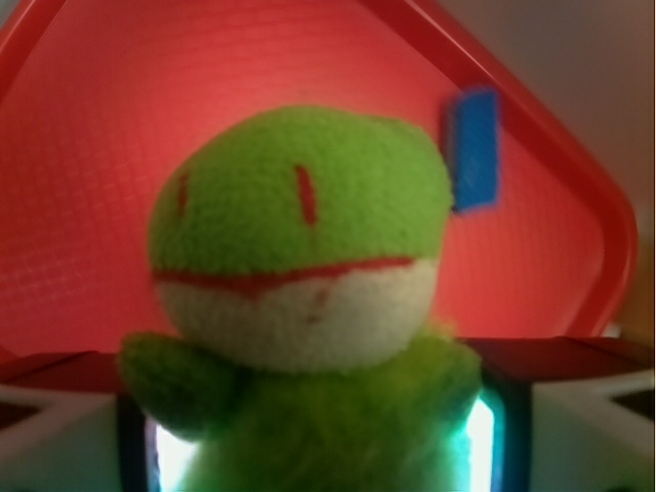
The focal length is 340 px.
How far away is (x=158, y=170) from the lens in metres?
0.185

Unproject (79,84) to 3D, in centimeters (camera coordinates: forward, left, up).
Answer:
(16.9, 12.4, 8.9)

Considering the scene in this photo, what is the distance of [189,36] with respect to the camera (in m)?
0.177

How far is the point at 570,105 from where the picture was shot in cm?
21.0

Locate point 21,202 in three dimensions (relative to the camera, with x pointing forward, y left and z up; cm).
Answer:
(17.2, 15.8, 2.6)

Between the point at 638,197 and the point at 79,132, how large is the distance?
0.380 meters

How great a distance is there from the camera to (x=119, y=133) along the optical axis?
0.177 m

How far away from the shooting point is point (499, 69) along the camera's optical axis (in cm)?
20.2

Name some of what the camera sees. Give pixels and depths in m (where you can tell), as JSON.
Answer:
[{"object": "blue block", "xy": [475, 149], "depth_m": 0.207}, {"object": "green animal", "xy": [308, 306]}]

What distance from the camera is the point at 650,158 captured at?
0.228 metres

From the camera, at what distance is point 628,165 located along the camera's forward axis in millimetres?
226

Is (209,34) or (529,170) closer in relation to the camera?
(209,34)

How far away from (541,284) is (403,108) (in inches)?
6.58

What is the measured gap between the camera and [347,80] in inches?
7.82

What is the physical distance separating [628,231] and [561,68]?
0.139 metres

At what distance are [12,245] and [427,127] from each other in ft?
0.832

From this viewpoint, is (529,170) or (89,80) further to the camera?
(529,170)
